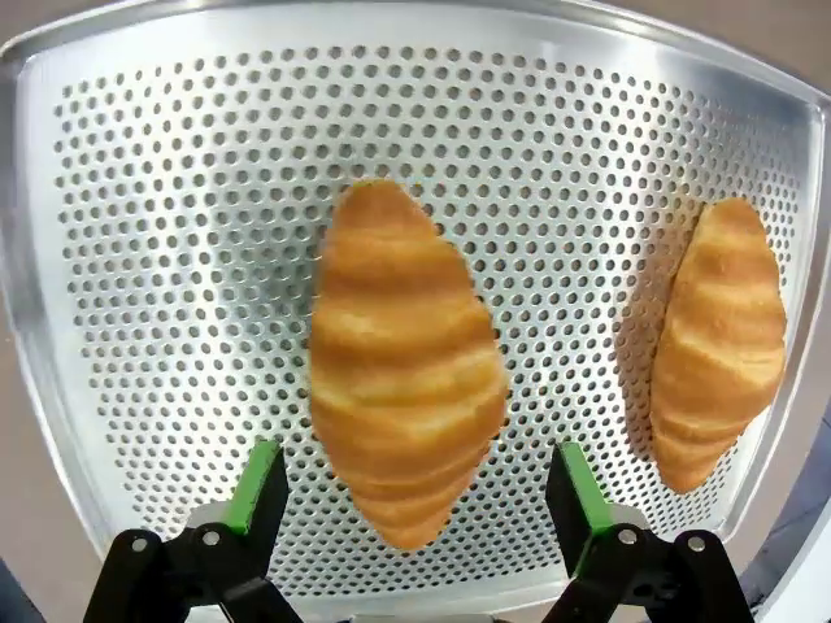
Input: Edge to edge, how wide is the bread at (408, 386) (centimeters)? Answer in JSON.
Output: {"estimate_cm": 6.2}
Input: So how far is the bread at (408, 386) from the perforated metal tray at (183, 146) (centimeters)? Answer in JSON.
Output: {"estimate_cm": 11.2}
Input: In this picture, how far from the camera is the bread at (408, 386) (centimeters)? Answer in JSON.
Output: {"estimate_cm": 13.7}
